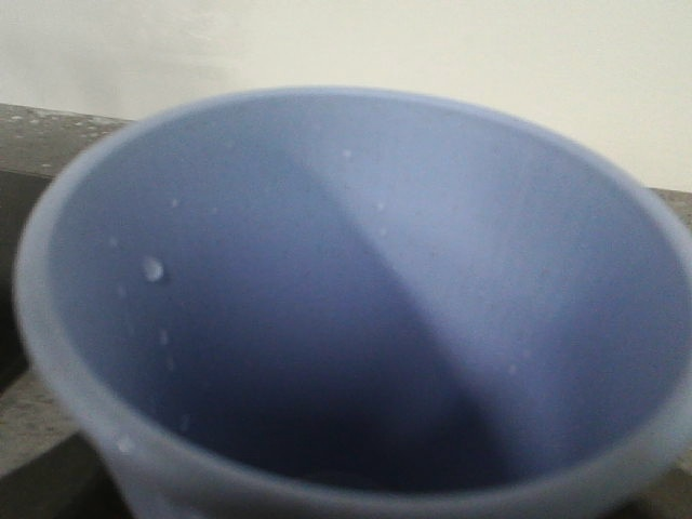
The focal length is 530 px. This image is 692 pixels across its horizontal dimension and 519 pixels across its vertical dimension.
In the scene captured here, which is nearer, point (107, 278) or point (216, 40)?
point (107, 278)

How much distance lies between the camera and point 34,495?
0.060m

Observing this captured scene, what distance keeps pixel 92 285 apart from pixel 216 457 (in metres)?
0.030

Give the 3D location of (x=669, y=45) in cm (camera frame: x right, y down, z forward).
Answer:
(18.2, -11.2, 29.9)

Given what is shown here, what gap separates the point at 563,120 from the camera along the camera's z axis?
1.112ft

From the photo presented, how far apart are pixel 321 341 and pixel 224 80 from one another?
312mm

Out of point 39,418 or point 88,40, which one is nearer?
point 39,418

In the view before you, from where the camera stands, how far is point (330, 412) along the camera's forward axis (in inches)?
5.37

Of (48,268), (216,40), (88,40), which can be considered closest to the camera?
(48,268)

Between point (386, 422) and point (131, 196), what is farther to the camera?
point (386, 422)

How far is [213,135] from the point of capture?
9.5cm

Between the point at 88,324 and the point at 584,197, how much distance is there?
0.074m

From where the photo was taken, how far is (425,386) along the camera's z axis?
96 millimetres

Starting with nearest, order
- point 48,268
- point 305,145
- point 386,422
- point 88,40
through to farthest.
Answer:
point 48,268 → point 305,145 → point 386,422 → point 88,40

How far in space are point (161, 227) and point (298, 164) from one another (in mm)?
30

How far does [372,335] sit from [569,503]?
73mm

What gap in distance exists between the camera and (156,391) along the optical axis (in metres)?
0.096

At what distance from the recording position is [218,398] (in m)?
0.114

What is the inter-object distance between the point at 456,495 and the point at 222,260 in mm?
62

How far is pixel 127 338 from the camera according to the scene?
8.6 cm

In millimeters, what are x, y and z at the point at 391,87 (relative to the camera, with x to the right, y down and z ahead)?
(33, -107, 357)

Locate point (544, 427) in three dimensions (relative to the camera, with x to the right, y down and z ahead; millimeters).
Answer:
(34, 31, 91)

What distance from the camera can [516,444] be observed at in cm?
9.8
